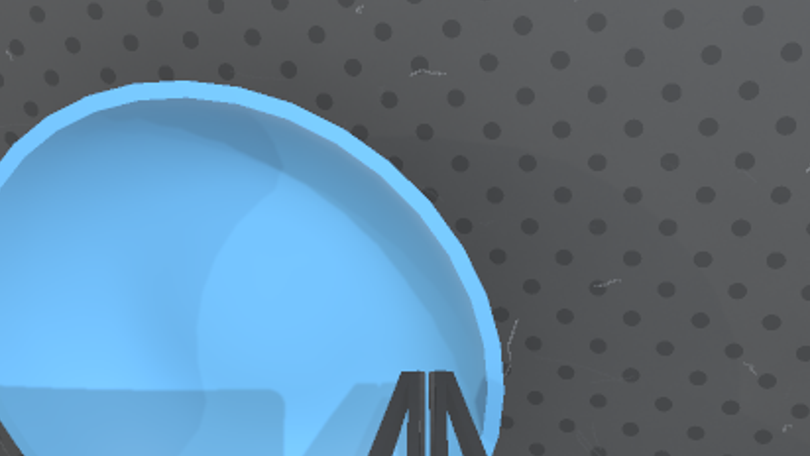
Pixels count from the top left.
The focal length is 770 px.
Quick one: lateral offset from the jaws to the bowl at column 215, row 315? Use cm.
left 4.7cm

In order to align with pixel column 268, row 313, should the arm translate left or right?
left

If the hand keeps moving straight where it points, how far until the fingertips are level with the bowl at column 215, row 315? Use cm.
approx. 2.9cm

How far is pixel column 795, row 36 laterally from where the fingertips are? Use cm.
right 6.5cm

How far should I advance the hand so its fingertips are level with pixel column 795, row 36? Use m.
approx. 0.036m

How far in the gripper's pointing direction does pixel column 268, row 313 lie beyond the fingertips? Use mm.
approx. 27mm

